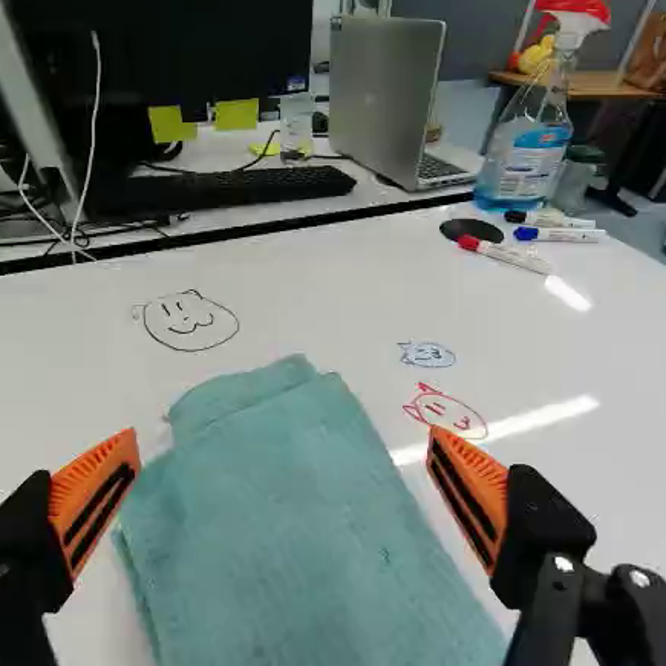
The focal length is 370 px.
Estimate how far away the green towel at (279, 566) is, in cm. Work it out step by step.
Real span ≈ 18.4 cm
Edge pixels: (141, 613), (426, 518)
Apparent span = √((426 - 141)² + (613 - 518)²) = 300 px
Depth = focal length × real span / apparent span = 370 × 18.4 / 300 = 22.7 cm
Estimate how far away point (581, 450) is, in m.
0.285
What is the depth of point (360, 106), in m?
0.687
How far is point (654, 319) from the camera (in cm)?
39.9
